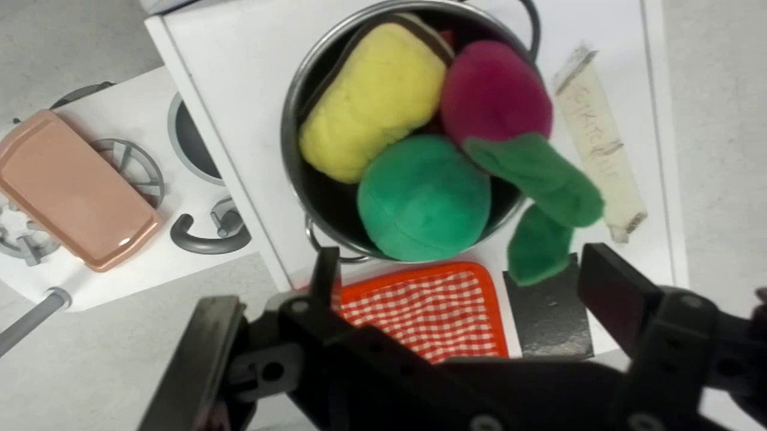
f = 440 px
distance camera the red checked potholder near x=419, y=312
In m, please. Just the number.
0.286
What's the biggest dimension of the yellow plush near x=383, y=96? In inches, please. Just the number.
3.1
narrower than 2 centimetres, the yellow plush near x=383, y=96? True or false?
False
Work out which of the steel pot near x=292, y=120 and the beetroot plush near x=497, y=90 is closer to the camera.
beetroot plush
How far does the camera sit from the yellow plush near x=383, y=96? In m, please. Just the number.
0.188
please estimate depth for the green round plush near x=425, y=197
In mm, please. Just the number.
182
